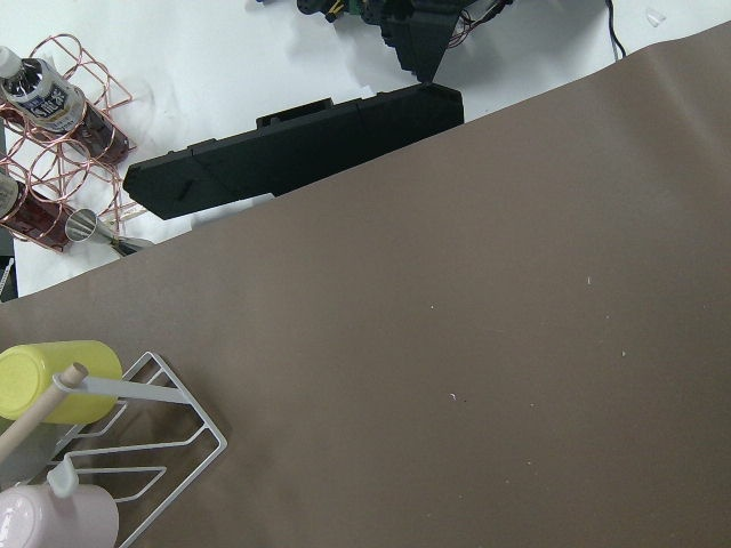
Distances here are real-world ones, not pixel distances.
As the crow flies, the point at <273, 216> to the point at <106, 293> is 8.2 inches.
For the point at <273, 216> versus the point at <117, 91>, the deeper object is the point at <117, 91>.
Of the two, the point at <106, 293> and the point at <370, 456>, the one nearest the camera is the point at <370, 456>.
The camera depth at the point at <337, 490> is 19.1 inches.
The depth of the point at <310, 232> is 22.2 inches.
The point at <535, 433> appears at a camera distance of 18.3 inches.
